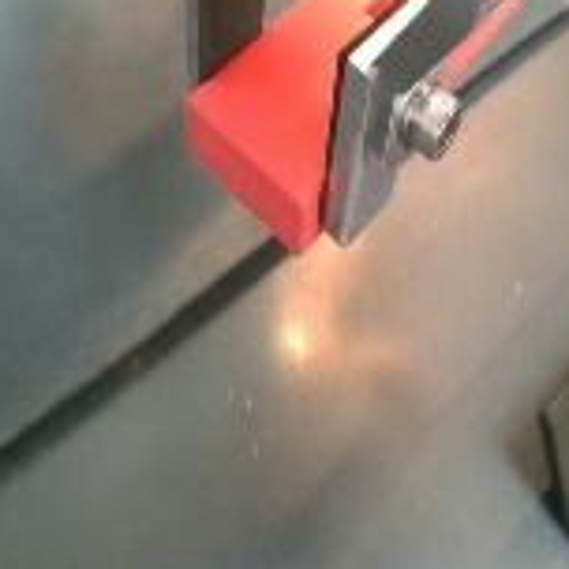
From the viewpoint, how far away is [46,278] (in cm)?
22.7

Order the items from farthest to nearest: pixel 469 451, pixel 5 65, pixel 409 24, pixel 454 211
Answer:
pixel 454 211
pixel 469 451
pixel 5 65
pixel 409 24

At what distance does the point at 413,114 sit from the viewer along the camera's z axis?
108 millimetres

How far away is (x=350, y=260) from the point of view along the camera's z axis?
0.932 ft

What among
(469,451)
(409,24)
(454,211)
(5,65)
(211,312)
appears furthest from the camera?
(454,211)

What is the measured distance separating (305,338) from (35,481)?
0.394ft

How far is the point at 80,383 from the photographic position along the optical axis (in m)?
0.236

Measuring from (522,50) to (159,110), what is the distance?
23.6 centimetres

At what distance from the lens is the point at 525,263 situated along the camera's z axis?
11.38 inches

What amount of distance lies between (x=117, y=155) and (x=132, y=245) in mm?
29

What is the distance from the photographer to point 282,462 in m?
0.237

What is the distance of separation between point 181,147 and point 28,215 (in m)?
0.067

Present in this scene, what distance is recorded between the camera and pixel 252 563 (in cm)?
21.9

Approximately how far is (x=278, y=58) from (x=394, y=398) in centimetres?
13.9

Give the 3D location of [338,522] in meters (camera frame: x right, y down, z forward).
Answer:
(0.020, 0.068, 0.228)

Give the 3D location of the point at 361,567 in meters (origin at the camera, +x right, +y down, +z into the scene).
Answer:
(0.028, 0.078, 0.221)

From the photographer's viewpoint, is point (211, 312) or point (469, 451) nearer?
point (469, 451)

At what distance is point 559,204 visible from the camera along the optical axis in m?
0.307

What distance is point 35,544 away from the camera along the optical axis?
21.6 centimetres

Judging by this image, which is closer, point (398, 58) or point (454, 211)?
point (398, 58)

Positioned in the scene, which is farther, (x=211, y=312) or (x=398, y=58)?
(x=211, y=312)

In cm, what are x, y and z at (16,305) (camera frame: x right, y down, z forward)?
(-10.4, 0.6, 22.2)
